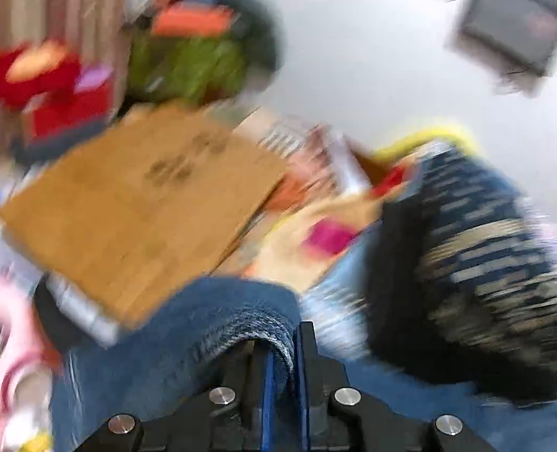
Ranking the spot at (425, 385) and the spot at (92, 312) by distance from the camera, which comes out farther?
The spot at (92, 312)
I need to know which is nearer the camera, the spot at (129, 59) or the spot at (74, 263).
The spot at (74, 263)
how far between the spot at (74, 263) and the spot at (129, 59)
~123.5 cm
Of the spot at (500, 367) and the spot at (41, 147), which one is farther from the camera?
The spot at (41, 147)
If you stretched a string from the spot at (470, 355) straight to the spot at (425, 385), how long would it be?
~4.7 cm
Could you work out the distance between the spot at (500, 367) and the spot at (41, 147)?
~87.3 cm
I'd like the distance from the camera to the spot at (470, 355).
~23.1 cm
